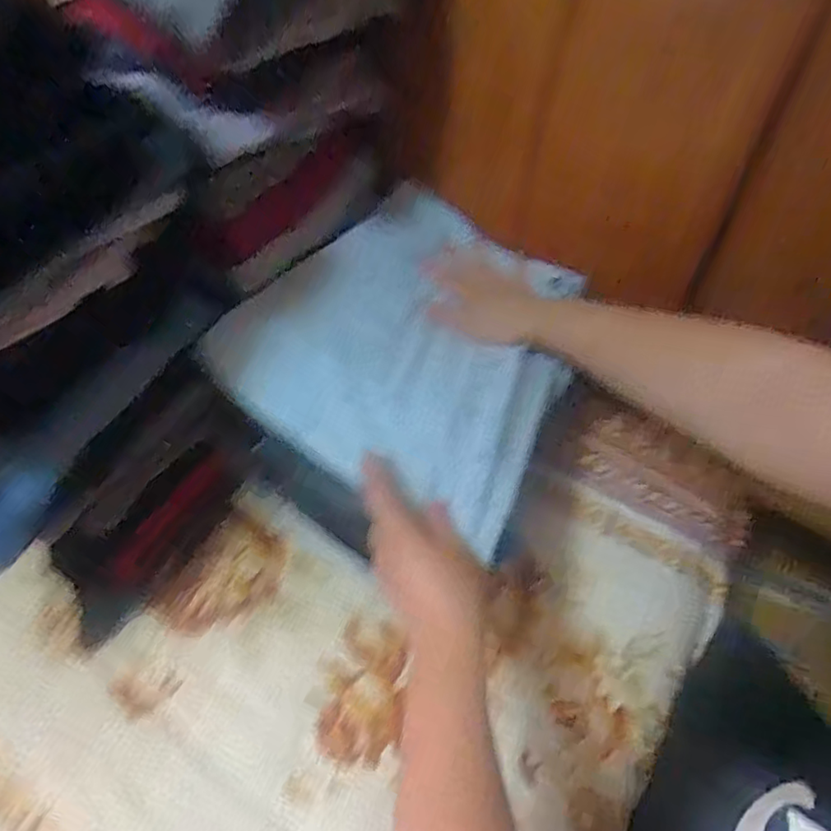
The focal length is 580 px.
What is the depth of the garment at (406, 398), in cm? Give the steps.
Opposite edges: (283, 272), (490, 560)
Real size ≈ 32.7 cm
Apparent size = √((490 - 283)² + (560 - 272)²) = 355 px
Depth = focal length · real size / apparent size = 580 · 32.7 / 355 = 53.4 cm
